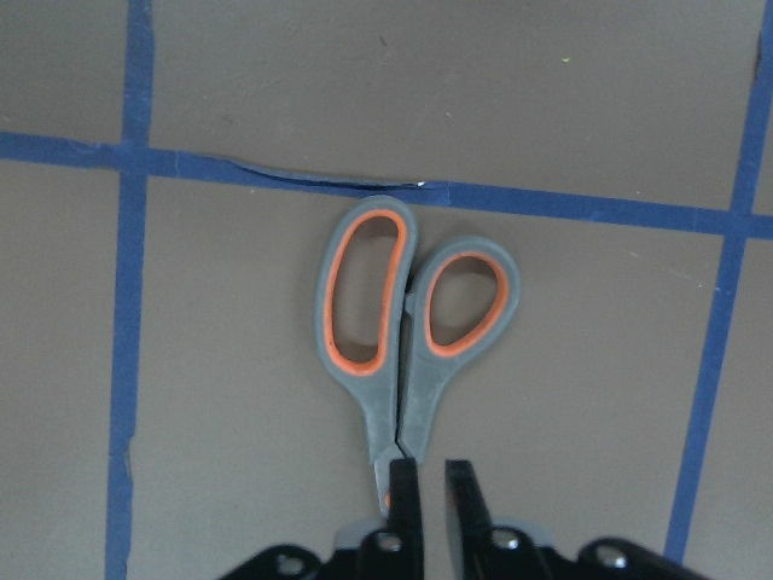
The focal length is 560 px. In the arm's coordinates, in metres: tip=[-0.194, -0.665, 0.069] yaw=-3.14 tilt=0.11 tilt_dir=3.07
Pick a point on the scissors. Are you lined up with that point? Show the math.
Scissors: at (399, 434)
Where the gripper would land: (402, 416)
Gap right in the picture ≈ -0.002 m
Gap up in the picture ≈ -0.008 m
Picture right, in the arm's axes = (cos(yaw), sin(yaw)) = (cos(-3.14), sin(-3.14)) = (-1.000, -0.002)
Picture up, in the arm's axes = (-sin(yaw), cos(yaw)) = (0.002, -1.000)
Move = gap right × picture right + gap up × picture up = -0.002 × (-1.000, -0.002) + (-0.008) × (0.002, -1.000) = (0.002, 0.008) m
New position = tip + move = (-0.194, -0.665) + (0.002, 0.008) = (-0.192, -0.657) m
Length of the move = √(0.002² + 0.008²) = 0.008 m
Lined up (within 0.02 m)? 0.008 < 0.02, so yes
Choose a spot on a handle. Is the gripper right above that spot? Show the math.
Handle: at (433, 361)
Where the gripper would land: (402, 416)
Gap right in the picture ≈ 0.012 m
Gap up in the picture ≈ 0.022 m
Picture right, in the arm's axes = (cos(yaw), sin(yaw)) = (cos(-3.14), sin(-3.14)) = (-1.000, -0.002)
Picture up, in the arm's axes = (-sin(yaw), cos(yaw)) = (0.002, -1.000)
Move = gap right × picture right + gap up × picture up = 0.012 × (-1.000, -0.002) + 0.022 × (0.002, -1.000) = (-0.012, -0.022) m
New position = tip + move = (-0.194, -0.665) + (-0.012, -0.022) = (-0.206, -0.687) m
Length of the move = √((-0.012)² + (-0.022)²) = 0.025 m
Lined up (within 0.02 m)? 0.025 ≥ 0.02, so no
